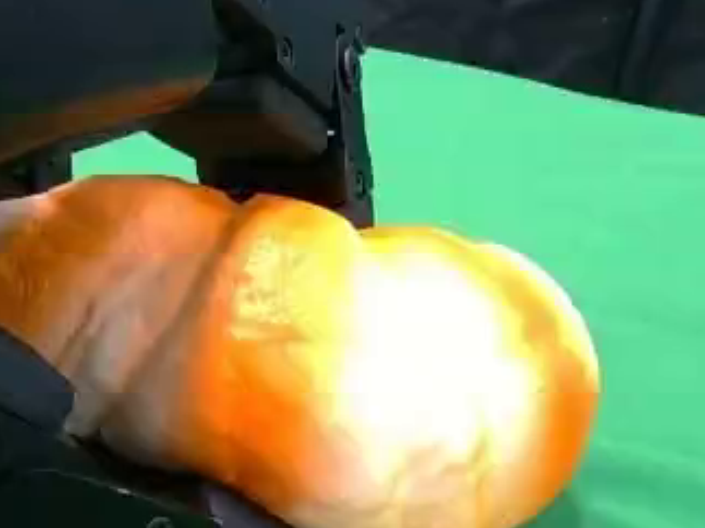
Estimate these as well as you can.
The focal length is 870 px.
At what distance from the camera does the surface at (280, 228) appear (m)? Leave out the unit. 0.111
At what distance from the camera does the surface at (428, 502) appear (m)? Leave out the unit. 0.112
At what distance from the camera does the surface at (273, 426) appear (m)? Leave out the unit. 0.103
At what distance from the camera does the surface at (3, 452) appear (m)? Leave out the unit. 0.080
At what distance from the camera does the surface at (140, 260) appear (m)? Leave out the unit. 0.107
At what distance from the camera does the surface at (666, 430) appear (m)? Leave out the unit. 0.192
